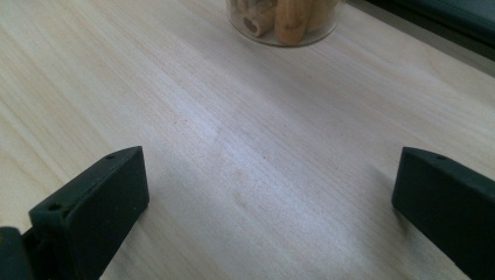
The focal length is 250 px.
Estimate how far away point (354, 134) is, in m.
0.110
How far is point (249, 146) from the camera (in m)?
0.107
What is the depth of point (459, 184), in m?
0.062
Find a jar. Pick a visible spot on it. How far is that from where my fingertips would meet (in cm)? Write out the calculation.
Where the fingertips would meet: pixel (267, 154), depth ≈ 11.2 cm
Jar: pixel (280, 22), depth ≈ 12.1 cm
Forward = object depth − fingertip depth = 12.1 − 11.2 = 0.9 cm
Right of the fingertips ≈ 0.7 cm
Down from the fingertips ≈ -6.2 cm
Total distance = √(forward² + right² + down²) = √(0.9² + 0.7² + (-6.2)²) = 6.3 cm
